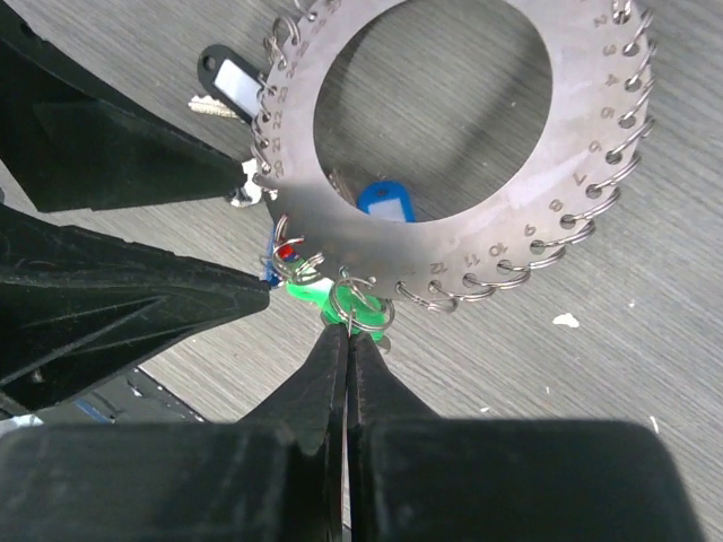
### Is the point at (522, 513) or is the point at (262, 185) the farther one from the camera?
the point at (262, 185)

### what depth is the point at (704, 436) at
(in millimeters)
~218 millimetres

### how far away is the point at (28, 185) from the camera in this shot
(in millimeters)
~165 millimetres

### how far is it the point at (28, 185) to the point at (53, 121)
(in millimeters)
~32 millimetres

### is the point at (53, 121) more distant from the lens than the point at (267, 148)
no

### How much is the distance from the point at (338, 58) to the point at (704, 436) (millimeters)?
~233 millimetres

### For this image, determine the depth of the point at (338, 58). (in millimeters)
~208 millimetres

### How far apart, point to point, are the point at (262, 185) and the point at (267, 148) (millimeters)?
~15 millimetres

